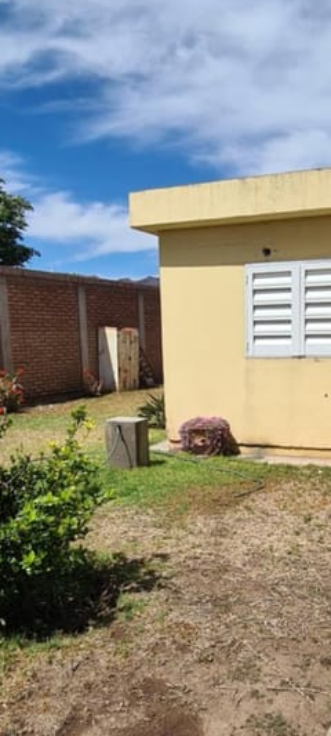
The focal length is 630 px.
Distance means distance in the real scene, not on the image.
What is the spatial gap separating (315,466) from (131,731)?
5675mm

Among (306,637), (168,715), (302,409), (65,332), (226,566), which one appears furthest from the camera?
(65,332)

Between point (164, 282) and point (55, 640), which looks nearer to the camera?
point (55, 640)

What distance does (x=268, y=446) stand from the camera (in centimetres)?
878

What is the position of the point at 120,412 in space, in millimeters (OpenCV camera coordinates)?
(-949, 1025, 14018)

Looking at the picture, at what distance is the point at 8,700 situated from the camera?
3.16m

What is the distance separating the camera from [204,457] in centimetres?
880

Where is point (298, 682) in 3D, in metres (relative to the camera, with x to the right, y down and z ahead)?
(0.69, 1.65, 3.10)

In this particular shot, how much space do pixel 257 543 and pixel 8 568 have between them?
7.79 feet

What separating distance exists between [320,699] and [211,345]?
649 centimetres

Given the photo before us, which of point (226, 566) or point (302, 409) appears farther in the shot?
point (302, 409)

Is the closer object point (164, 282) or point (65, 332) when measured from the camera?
point (164, 282)

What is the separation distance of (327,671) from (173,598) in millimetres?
1350

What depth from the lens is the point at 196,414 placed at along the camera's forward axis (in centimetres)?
935

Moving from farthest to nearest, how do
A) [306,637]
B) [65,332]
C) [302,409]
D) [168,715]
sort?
[65,332] > [302,409] > [306,637] > [168,715]

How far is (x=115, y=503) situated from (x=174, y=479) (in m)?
1.08

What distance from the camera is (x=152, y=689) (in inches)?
124

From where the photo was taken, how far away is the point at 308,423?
8.44 meters

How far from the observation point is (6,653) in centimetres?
365

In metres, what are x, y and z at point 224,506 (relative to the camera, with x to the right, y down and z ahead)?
(0.62, 1.47, 6.50)

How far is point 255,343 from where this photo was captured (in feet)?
28.7

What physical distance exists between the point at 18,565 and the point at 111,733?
1165mm

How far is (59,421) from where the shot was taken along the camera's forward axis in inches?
513
